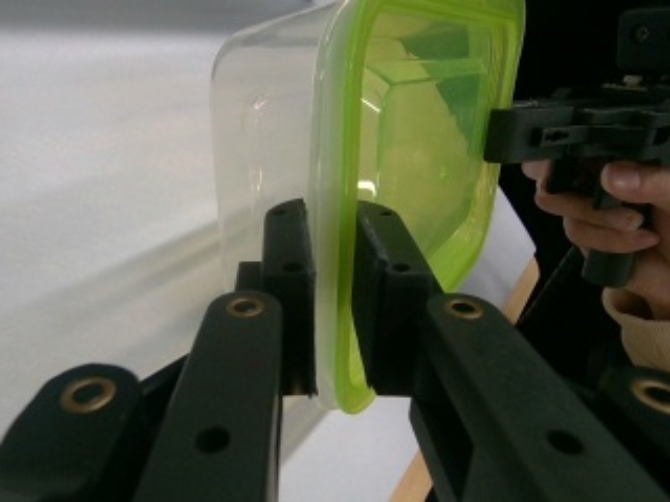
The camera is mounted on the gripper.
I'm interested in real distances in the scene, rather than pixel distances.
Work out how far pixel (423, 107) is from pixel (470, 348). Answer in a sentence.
The real-world distance between pixel (423, 107) and pixel (470, 348) is approximately 14 cm.

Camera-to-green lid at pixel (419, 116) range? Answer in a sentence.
The distance between the lens and the green lid at pixel (419, 116) is 19 cm.

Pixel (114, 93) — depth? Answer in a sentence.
The distance between the lens and pixel (114, 93) is 20 cm.

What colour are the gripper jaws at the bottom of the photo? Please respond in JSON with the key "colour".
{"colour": "black"}

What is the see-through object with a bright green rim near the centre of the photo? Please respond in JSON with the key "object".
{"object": "plastic container"}

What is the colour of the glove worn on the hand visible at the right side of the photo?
No glove; the hand is bare.

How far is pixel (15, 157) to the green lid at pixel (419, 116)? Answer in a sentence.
The distance of pixel (15, 157) from the green lid at pixel (419, 116) is about 16 cm.

